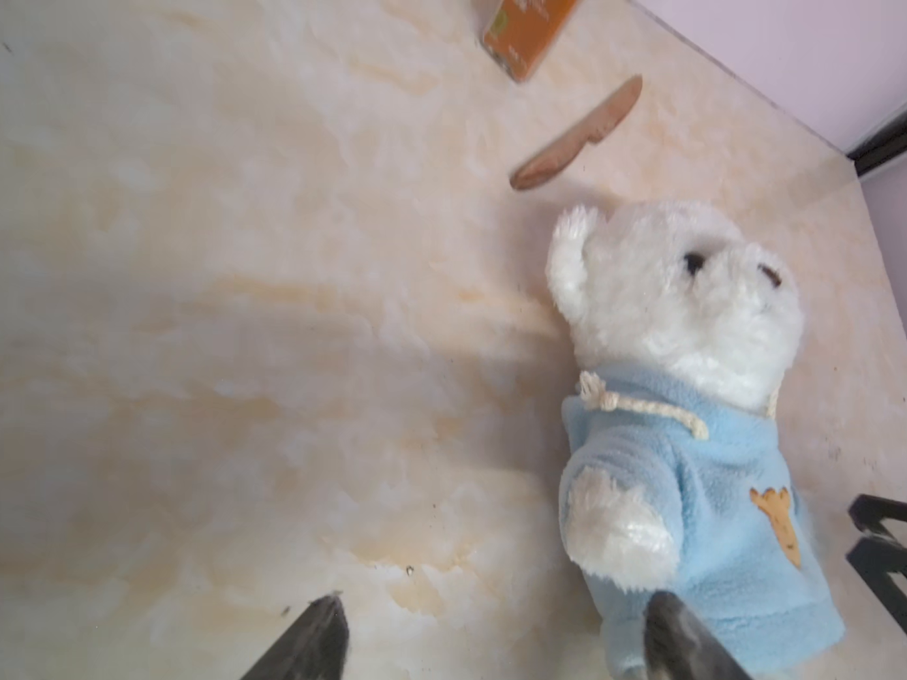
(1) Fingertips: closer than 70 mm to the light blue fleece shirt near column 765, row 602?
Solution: no
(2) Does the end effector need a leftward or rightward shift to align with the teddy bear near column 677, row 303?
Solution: right
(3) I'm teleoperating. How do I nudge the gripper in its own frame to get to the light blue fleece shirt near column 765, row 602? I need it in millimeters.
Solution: 101 mm to the right / 53 mm down / 45 mm forward
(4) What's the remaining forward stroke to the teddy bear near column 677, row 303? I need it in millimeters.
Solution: 130 mm
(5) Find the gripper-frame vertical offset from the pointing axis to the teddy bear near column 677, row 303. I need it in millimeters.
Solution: 24 mm up
